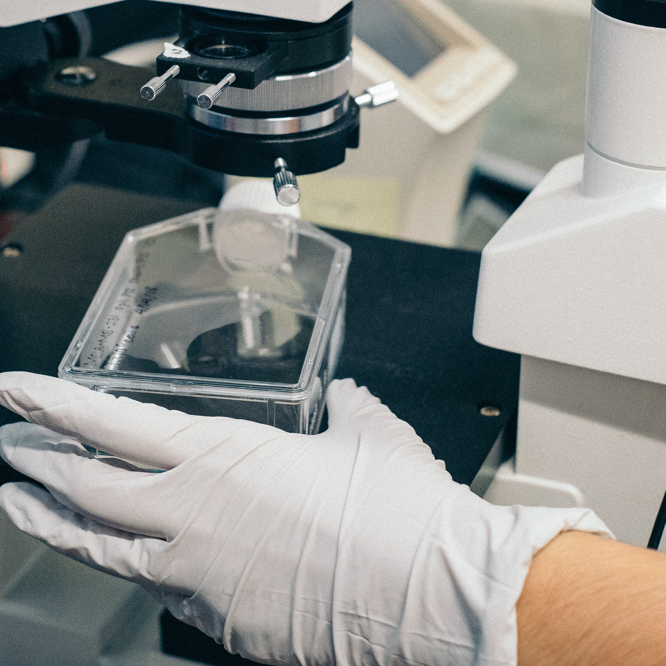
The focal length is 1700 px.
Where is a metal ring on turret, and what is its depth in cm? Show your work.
Location: (283, 90)
Opposite edges: (184, 95), (350, 82)
Apparent size = √((350 - 184)² + (95 - 82)²) = 167 px
Actual size ≈ 5.6 cm
Distance from the camera = focal length × actual size / apparent size = 1700 × 5.6 / 167 = 57.0 cm
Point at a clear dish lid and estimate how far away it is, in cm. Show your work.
Location: (214, 307)
Opposite edges: (71, 343), (344, 276)
Apparent size = √((344 - 71)² + (343 - 276)²) = 281 px
Actual size ≈ 10.2 cm
Distance from the camera = focal length × actual size / apparent size = 1700 × 10.2 / 281 = 61.7 cm
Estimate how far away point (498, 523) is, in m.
0.53
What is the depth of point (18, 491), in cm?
56.5
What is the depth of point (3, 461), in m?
0.58
